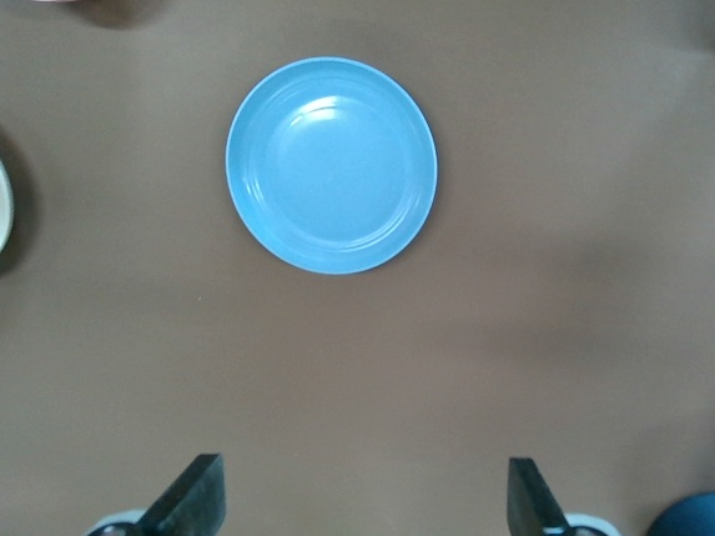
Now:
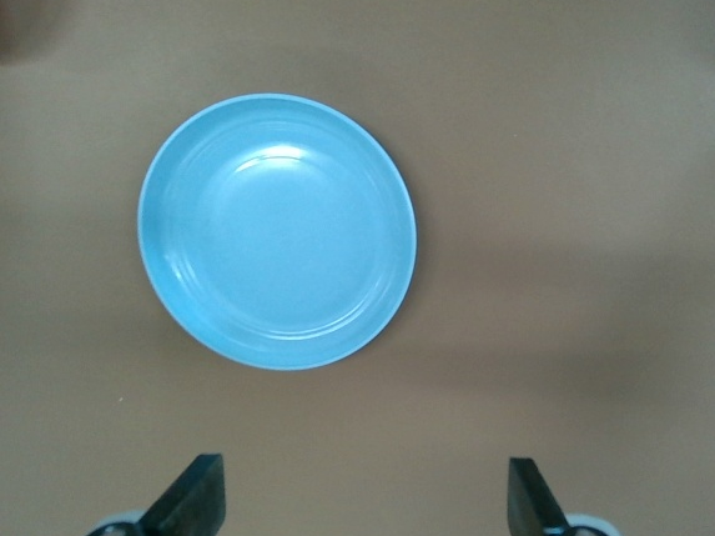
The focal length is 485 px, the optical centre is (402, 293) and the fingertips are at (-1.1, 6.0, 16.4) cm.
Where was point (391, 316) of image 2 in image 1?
[414, 236]
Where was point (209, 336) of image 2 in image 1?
[273, 246]
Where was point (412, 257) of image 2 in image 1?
[433, 190]
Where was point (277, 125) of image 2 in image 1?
[334, 82]
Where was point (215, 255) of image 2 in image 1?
[280, 183]
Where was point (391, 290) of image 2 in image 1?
[415, 214]
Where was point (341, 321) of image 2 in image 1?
[376, 238]
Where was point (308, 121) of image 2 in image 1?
[358, 80]
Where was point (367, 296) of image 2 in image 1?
[396, 219]
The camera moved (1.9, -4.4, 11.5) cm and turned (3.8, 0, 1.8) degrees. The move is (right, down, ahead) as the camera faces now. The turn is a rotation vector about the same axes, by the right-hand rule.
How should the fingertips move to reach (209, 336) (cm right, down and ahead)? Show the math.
In image 1: (273, 246)
Lens distortion: small
With the camera's turn undone = (273, 246) rotated by (-3.8, 0, -1.8) degrees = (273, 282)
Disparity in x = 273 - 209 = 64 px
Pixels from centre = 273 - 402 = -129 px
Depth = (focal length × move right - pixels from centre × move ahead) / disparity = (485 × 1.9 - (-129) × 11.5) / 64 = (921.5 - (-1483.5)) / 64 = 2405 / 64 = 37.6 cm
Right of the camera ≈ -15.1 cm
Down from the camera ≈ 3.4 cm
From the fingertips = (right, down, depth) - fingertips = (-15.1, 3.4, 37.6) - (-1.1, 6.0, 16.4) = (-14.0, -2.6, 21.2) cm
If I closed now, would that point be between the fingertips? no
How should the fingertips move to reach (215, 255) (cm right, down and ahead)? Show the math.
In image 1: (280, 183)
Lens distortion: small
With the camera's turn undone = (280, 183) rotated by (-3.8, 0, -1.8) degrees = (279, 220)
Disparity in x = 279 - 215 = 64 px
Pixels from centre = 279 - 402 = -123 px
Depth = (focal length × move right - pixels from centre × move ahead) / disparity = (485 × 1.9 - (-123) × 11.5) / 64 = (921.5 - (-1414.5)) / 64 = 2336 / 64 = 36.5 cm
Right of the camera = (x - centre x) × depth / focal length = (215 - 402) × 36.5 / 485 = -14.1 cm
Down from the camera = (y - centre y) × depth / focal length = (255 - 293) × 36.5 / 485 = -2.9 cm
From the fingertips = (right, down, depth) - fingertips = (-14.1, -2.9, 36.5) - (-1.1, 6.0, 16.4) = (-13.0, -8.9, 20.1) cm
If I closed now, would that point be between the fingertips? no
